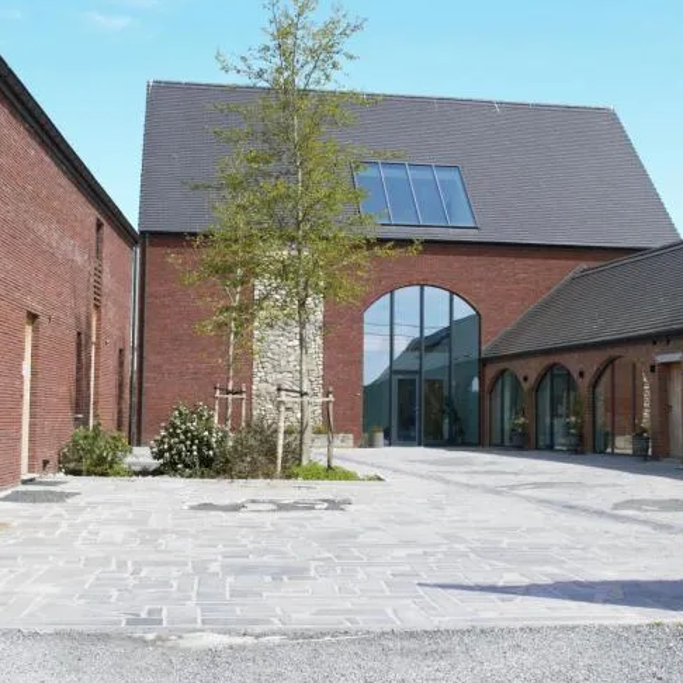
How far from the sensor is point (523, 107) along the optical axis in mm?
34381

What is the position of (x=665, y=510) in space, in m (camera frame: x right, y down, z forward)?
(3.67, 1.92, 11.71)

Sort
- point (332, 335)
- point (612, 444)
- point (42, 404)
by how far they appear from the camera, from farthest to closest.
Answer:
point (332, 335) → point (612, 444) → point (42, 404)

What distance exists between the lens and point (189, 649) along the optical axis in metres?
5.01

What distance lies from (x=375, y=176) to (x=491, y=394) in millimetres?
7095

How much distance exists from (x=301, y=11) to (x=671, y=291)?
10.4m

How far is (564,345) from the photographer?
2457cm

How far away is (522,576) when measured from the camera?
23.4ft

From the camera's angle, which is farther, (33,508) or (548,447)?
(548,447)

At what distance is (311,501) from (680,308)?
1140 centimetres

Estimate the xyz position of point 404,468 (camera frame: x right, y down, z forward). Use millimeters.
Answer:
(1169, 2374, 19396)

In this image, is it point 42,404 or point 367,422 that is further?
point 367,422

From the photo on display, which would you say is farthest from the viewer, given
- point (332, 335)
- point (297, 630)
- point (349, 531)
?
point (332, 335)

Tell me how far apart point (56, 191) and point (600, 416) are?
44.8ft

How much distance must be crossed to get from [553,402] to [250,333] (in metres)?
10.7

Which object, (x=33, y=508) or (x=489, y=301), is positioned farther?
(x=489, y=301)

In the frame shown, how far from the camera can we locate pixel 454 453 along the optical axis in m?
25.4

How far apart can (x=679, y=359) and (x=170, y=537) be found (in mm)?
13780

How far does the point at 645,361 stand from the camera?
2147 centimetres

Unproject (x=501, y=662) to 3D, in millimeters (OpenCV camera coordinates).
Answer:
(720, 1448, 4684)

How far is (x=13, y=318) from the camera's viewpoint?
1356 cm

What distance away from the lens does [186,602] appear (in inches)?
242

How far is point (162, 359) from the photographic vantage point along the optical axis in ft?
91.3
